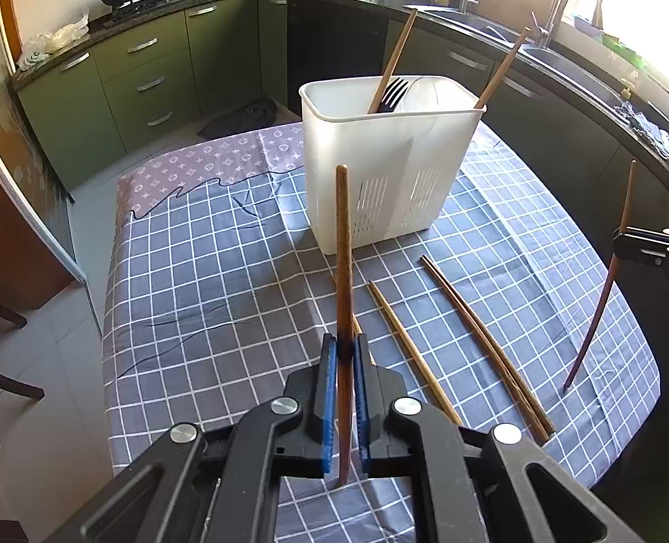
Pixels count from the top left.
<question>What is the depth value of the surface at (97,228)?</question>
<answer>121.0cm</answer>
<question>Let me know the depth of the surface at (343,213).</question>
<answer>12.0cm</answer>
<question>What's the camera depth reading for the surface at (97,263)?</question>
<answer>111.3cm</answer>
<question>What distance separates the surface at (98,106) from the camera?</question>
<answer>105.3cm</answer>
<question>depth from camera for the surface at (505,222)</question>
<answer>36.0cm</answer>
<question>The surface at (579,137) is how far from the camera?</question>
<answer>58.4cm</answer>
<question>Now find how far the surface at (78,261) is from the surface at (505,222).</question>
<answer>154.1cm</answer>
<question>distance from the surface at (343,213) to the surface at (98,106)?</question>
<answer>164.2cm</answer>
